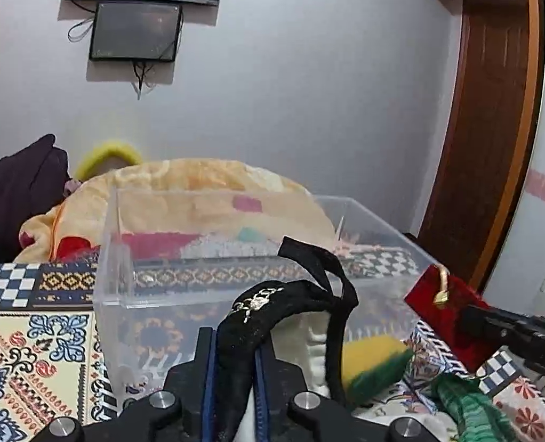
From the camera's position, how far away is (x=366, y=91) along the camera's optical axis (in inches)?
73.16

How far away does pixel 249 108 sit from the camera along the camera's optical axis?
1633mm

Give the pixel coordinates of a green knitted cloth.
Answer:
(481, 427)

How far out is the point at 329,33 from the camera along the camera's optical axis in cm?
162.5

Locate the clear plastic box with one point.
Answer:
(129, 284)

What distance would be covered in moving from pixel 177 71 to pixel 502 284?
1.788m

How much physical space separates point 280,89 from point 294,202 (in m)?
1.475

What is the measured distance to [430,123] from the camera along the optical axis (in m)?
2.166

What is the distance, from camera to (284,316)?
4.63 inches

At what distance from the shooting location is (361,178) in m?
2.095

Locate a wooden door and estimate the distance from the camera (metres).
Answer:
(487, 124), 1.810 metres

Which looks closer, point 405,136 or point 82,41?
point 82,41

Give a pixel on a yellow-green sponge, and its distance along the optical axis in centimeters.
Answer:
[375, 363], 18.3 centimeters

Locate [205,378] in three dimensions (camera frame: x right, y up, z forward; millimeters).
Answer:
(-18, -44, 82)

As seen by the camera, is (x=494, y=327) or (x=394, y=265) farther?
(x=394, y=265)

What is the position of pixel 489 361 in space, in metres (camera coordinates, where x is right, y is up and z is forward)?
(0.225, -0.132, 0.255)

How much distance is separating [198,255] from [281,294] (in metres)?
0.216

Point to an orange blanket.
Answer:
(193, 182)

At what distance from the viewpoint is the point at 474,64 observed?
1.836m

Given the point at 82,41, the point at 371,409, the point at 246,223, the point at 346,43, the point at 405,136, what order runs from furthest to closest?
the point at 405,136
the point at 346,43
the point at 82,41
the point at 246,223
the point at 371,409

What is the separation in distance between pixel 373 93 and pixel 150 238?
6.359 ft

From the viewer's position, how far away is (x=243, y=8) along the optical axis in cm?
140.6
